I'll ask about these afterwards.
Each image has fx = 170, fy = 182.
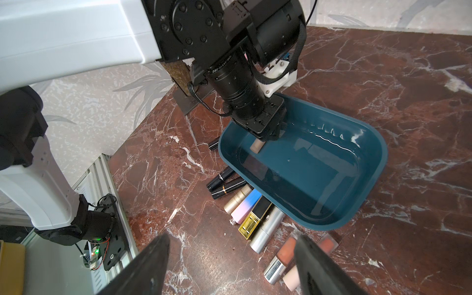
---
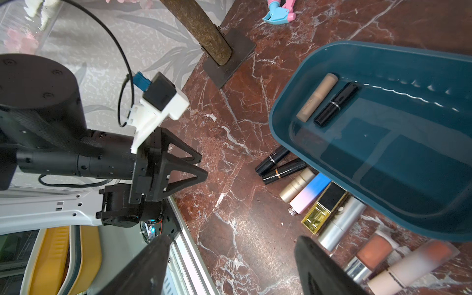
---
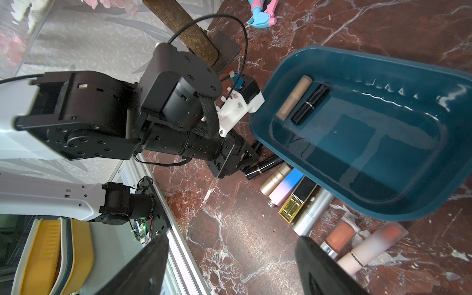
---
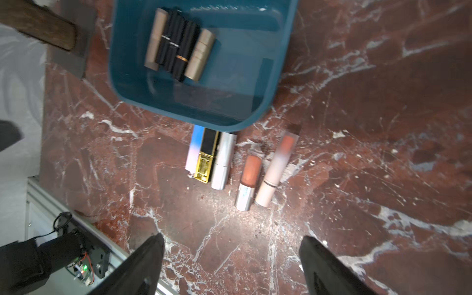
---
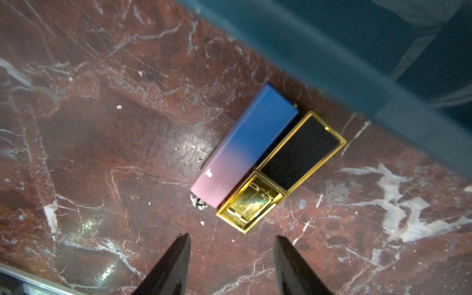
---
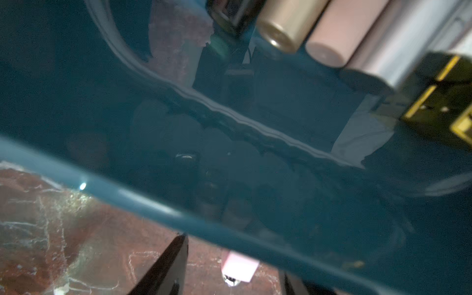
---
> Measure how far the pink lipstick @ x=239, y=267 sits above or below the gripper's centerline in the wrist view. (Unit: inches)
Down by 0.7 inches
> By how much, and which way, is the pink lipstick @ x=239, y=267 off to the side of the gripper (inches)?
Right by 0.2 inches
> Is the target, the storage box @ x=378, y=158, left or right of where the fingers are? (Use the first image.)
Right
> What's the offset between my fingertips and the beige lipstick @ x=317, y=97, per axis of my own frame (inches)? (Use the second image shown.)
Right by 5.8 inches, up by 1.3 inches and forward by 9.1 inches
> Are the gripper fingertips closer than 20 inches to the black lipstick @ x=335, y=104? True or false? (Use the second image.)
True
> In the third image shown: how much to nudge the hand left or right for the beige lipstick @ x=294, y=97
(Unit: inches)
Right by 4.6 inches
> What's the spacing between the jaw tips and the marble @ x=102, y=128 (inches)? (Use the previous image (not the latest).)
4.2 inches
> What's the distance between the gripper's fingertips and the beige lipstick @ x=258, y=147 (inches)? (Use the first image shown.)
10.7 inches
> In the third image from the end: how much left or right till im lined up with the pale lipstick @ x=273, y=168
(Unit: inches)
Right by 2.0 inches
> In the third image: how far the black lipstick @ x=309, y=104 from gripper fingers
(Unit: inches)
10.5 inches
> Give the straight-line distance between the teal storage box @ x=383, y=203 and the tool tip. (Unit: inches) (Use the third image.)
9.2 inches
